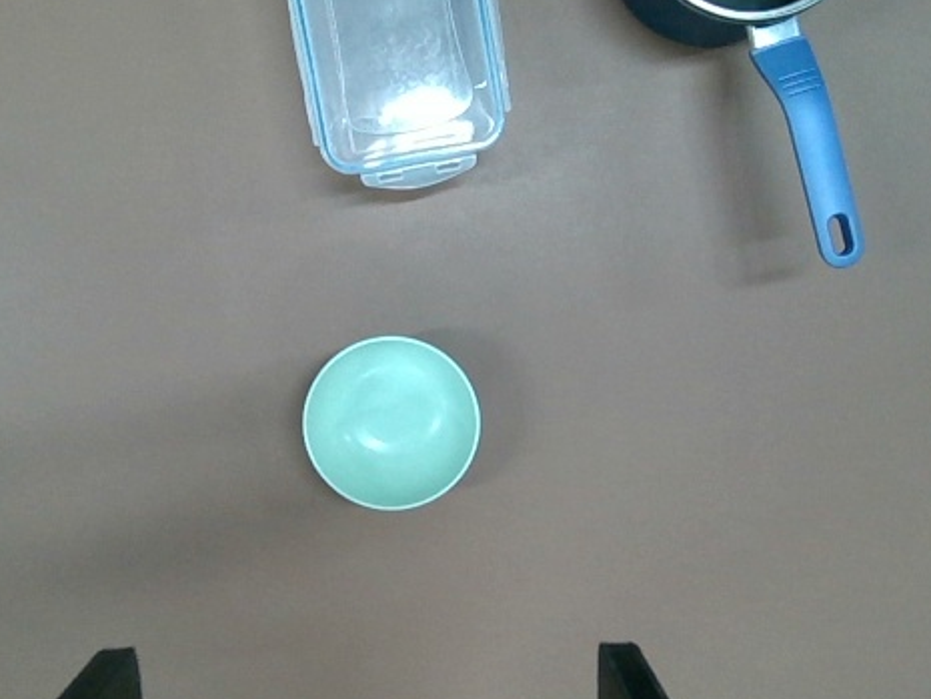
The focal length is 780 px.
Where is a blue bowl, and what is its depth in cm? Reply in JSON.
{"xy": [391, 405], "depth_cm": 62.1}
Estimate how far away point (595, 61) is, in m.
0.59
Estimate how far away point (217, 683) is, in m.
0.66
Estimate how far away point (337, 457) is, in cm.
61.5
